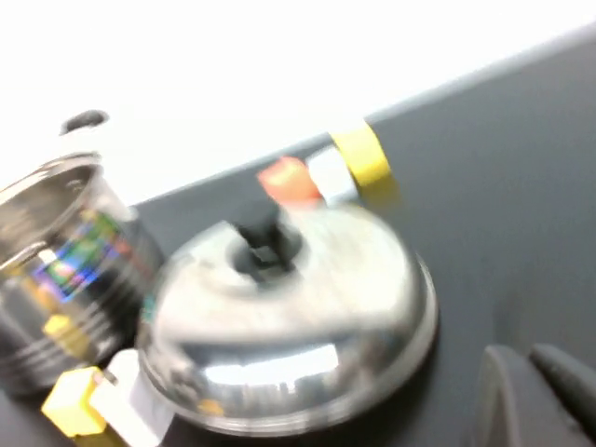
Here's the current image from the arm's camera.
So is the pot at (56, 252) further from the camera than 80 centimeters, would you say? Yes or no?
no
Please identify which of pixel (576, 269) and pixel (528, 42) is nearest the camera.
pixel (576, 269)
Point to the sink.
not in this picture
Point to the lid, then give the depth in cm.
(290, 318), 34.2 centimeters
